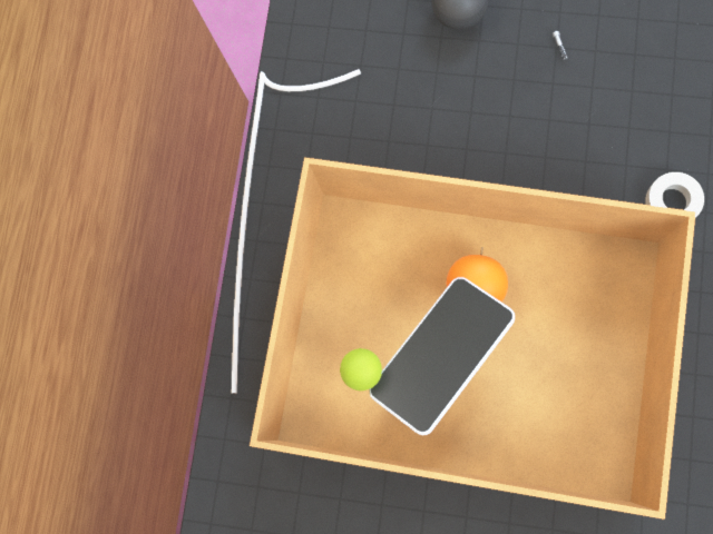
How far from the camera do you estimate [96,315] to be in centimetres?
110.5

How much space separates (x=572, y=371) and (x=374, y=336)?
22.3cm

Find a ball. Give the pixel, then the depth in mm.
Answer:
[360, 369], 835 mm

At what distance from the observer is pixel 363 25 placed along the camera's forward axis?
3.403 feet

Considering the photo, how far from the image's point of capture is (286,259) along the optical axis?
2.834ft

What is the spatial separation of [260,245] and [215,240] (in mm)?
632

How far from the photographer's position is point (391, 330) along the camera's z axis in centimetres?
95.7

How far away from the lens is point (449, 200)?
928mm

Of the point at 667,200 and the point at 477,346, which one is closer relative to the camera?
the point at 477,346

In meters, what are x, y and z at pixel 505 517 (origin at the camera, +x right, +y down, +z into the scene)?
(0.161, 0.272, 0.910)

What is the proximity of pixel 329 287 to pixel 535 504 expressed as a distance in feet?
1.085

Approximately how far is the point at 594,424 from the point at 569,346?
8.8cm

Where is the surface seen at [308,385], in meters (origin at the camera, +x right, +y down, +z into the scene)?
(-0.055, 0.134, 0.954)

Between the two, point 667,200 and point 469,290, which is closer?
point 469,290

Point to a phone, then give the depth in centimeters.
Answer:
[441, 355], 86.3 centimeters

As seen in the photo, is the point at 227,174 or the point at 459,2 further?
the point at 227,174

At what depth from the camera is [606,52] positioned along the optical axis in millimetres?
1002

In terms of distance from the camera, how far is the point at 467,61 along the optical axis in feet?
3.333

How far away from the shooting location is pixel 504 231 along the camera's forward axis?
0.968 meters
